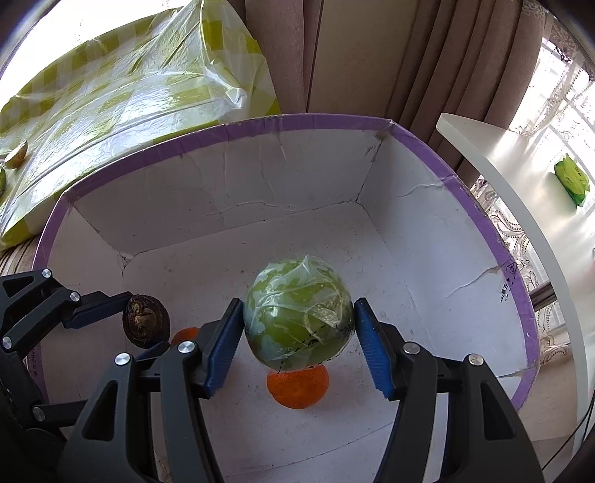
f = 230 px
From where this photo was taken, how far away is the spot at pixel (291, 173)?

205 millimetres

Compare the depth of the spot at pixel (445, 237) and the spot at pixel (300, 241); which is closer to the camera?

the spot at pixel (445, 237)

Hey, which is nearer the camera, the spot at pixel (319, 246) or the spot at pixel (394, 145)?

the spot at pixel (394, 145)

Depth estimate for the spot at pixel (396, 217), please.

218 millimetres

Camera distance of the spot at pixel (480, 158)?

166 millimetres

